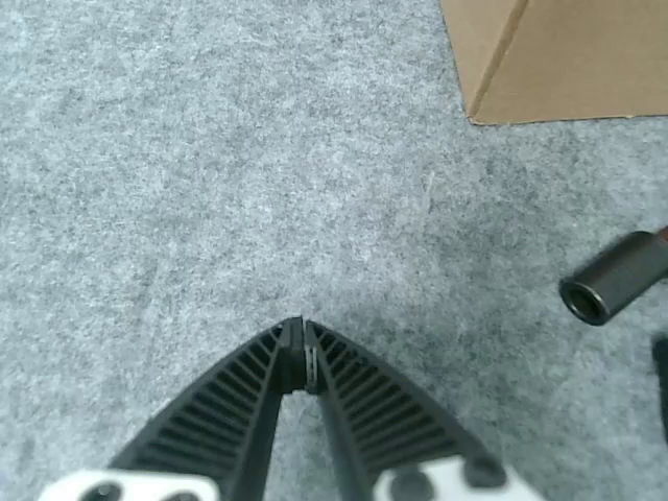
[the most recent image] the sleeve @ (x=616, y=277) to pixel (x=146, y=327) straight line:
16 cm
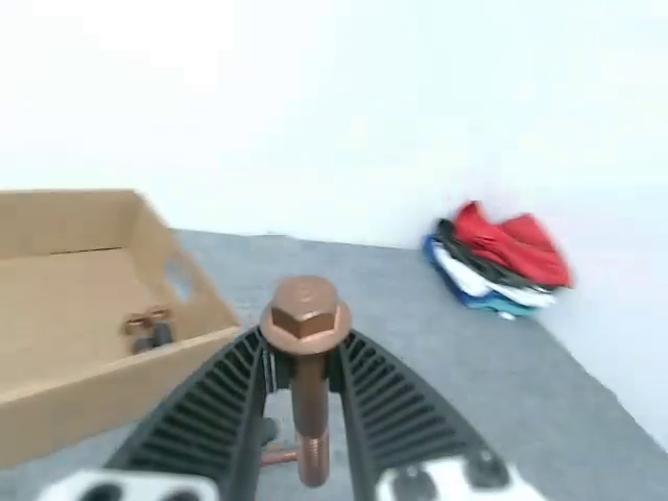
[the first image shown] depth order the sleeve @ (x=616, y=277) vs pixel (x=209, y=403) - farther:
the sleeve @ (x=616, y=277)
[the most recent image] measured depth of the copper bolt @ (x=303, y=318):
11 cm
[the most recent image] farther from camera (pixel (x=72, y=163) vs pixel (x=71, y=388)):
pixel (x=72, y=163)
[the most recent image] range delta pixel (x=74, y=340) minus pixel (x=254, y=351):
24 cm
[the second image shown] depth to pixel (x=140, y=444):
8 cm
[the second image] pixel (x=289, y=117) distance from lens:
51 cm
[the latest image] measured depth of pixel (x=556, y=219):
73 cm
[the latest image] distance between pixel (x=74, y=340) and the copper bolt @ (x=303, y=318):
32 cm
